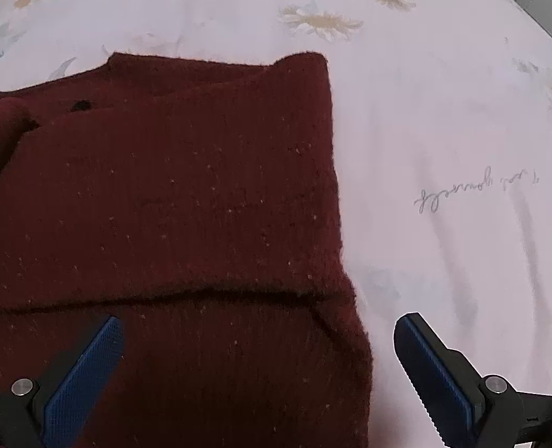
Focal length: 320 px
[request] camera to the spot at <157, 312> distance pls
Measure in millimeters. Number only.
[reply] 160
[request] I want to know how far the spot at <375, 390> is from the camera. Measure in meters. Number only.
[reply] 0.152
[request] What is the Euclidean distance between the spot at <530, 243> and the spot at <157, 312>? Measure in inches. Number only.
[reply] 10.2
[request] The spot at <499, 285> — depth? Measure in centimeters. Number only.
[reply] 17.6
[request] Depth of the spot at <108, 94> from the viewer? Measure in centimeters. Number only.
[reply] 22.4
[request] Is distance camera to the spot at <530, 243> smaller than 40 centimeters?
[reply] yes
